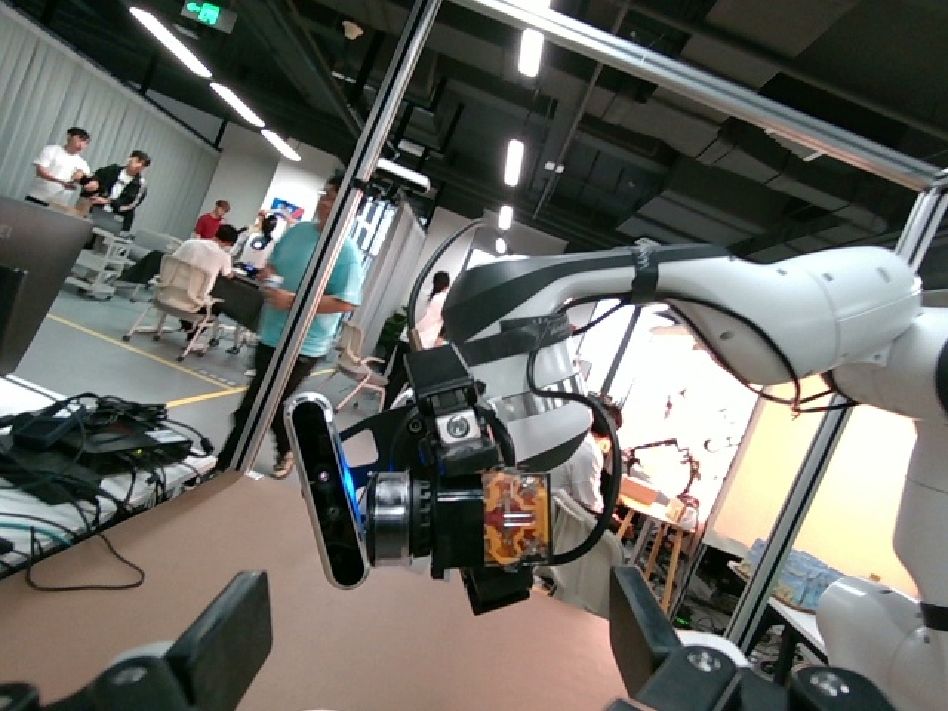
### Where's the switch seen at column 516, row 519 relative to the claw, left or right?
Right

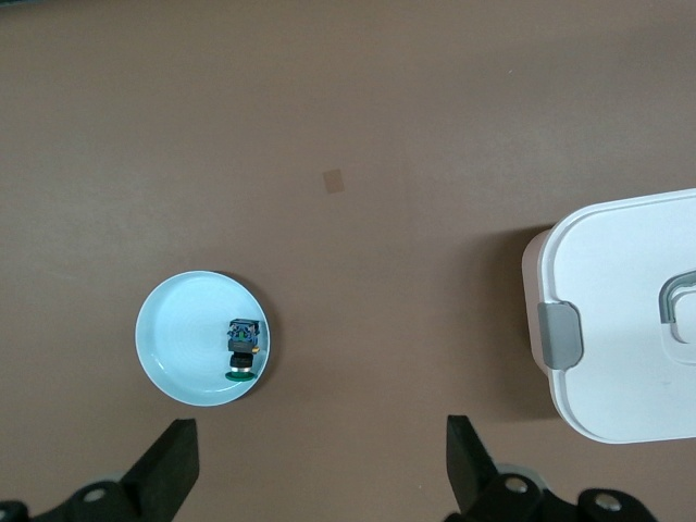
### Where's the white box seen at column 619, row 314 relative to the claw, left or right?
Right

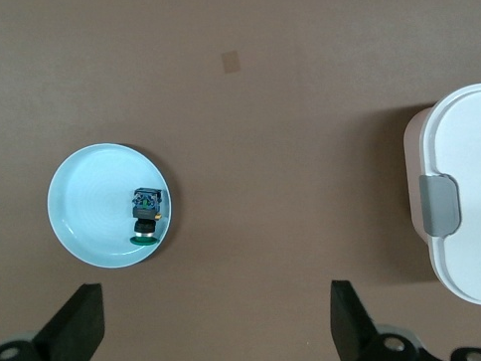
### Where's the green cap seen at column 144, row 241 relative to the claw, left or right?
Left

